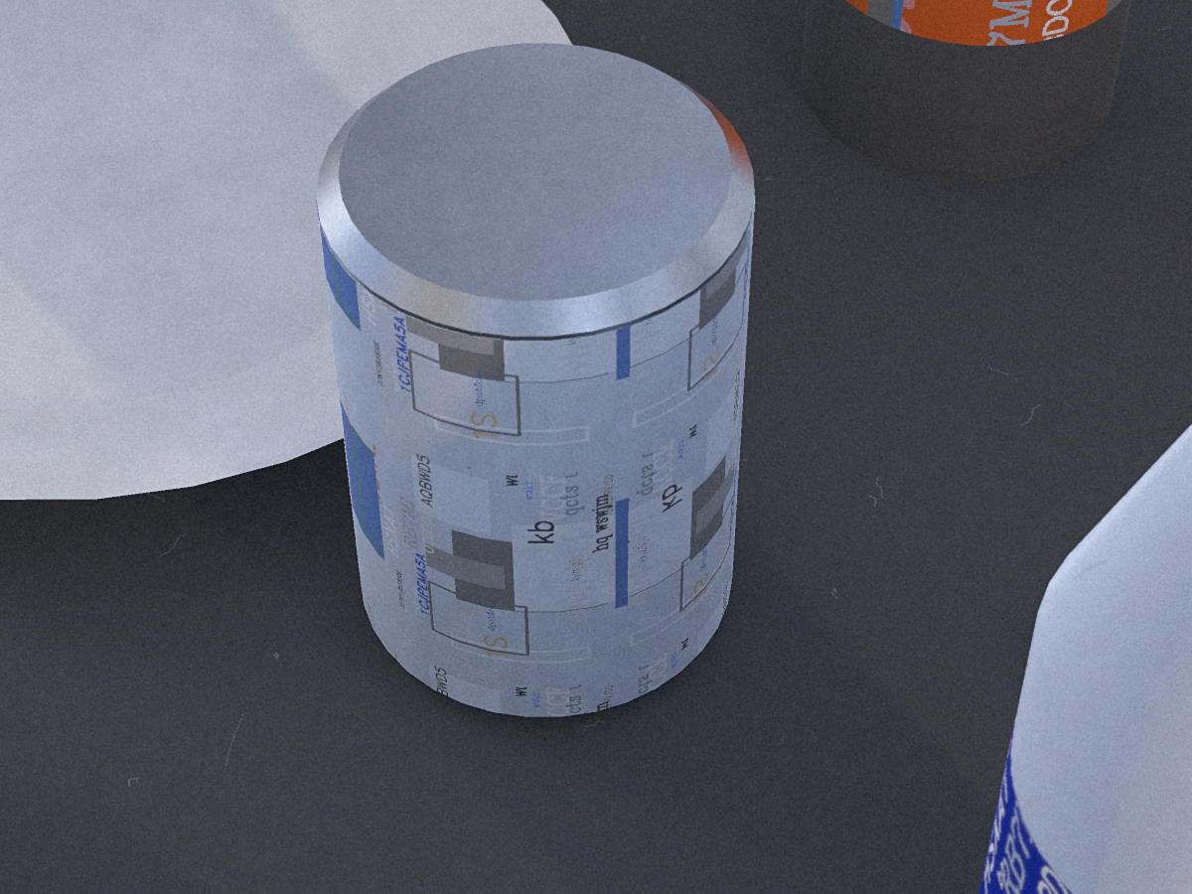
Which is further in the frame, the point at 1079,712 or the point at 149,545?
the point at 149,545

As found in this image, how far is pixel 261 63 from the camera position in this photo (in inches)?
23.44

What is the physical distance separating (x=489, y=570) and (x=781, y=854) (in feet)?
0.25

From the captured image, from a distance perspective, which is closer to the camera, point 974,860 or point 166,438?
point 974,860

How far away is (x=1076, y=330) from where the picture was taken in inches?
21.14

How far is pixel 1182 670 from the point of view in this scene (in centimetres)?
27.5

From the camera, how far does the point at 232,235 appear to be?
0.55 m

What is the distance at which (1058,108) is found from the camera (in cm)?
56.1

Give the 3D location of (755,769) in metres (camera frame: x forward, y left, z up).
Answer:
(0.457, -0.030, -0.061)

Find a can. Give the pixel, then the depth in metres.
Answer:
(540, 372), 0.391 metres

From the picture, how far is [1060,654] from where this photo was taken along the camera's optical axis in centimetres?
29.4

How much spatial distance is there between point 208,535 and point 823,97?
0.614ft

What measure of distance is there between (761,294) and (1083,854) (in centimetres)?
26.2

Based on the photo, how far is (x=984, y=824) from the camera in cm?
44.8

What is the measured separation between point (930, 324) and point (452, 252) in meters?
0.17

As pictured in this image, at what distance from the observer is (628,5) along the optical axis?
61.7 cm

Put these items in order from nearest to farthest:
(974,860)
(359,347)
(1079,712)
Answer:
(1079,712)
(359,347)
(974,860)

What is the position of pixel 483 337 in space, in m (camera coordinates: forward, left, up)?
(0.387, 0.018, 0.017)
